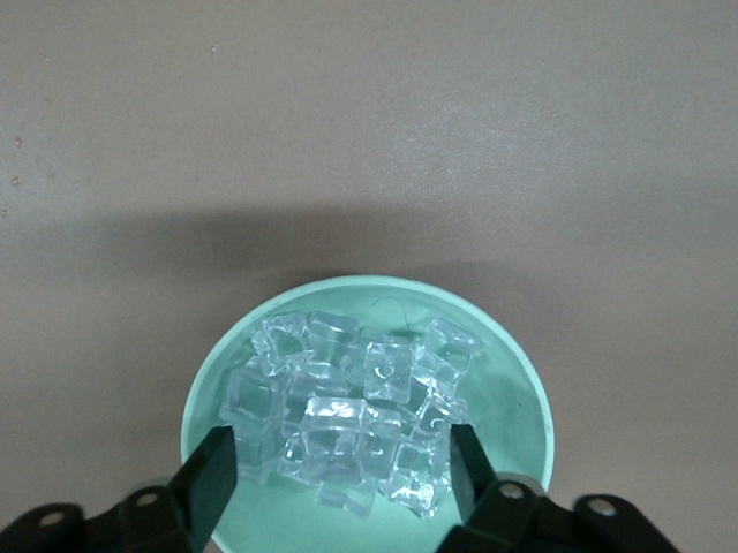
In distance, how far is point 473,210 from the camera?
0.199 metres

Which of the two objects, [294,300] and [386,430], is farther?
[386,430]

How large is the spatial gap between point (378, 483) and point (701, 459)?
0.164m

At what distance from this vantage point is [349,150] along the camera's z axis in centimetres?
19.5

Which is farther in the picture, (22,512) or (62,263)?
(22,512)

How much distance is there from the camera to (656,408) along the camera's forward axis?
217 mm

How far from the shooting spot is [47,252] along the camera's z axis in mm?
203

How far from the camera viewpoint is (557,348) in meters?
0.212

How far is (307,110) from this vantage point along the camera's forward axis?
0.628ft

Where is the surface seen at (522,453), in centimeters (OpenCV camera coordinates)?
(6.1, 7.0, 17.8)

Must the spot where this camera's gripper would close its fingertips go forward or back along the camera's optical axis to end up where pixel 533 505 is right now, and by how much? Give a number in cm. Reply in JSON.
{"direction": "back", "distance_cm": 6.0}

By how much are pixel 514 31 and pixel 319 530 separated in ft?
0.759

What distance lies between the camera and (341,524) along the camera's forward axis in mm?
199

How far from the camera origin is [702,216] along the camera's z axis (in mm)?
199

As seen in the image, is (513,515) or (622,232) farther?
(622,232)

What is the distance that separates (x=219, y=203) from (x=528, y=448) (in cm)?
16.6

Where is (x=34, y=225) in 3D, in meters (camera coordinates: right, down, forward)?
(-0.153, -0.024, 0.201)

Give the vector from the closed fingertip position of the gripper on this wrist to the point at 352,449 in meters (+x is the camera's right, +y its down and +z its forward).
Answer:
(0.002, 0.016, 0.032)

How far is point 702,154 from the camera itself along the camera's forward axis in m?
0.194

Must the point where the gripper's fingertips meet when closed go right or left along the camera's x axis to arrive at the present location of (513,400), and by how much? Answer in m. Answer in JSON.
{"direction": "right", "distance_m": 0.068}

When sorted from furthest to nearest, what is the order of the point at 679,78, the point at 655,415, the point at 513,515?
the point at 655,415, the point at 679,78, the point at 513,515

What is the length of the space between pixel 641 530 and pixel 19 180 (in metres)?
0.257

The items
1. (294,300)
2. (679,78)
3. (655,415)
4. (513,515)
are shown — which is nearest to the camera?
(513,515)

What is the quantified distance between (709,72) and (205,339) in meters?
0.253

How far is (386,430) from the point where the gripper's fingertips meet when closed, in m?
0.037

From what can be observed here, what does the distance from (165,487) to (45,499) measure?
172 millimetres

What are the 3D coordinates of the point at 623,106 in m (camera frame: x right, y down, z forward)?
(0.109, -0.074, 0.191)
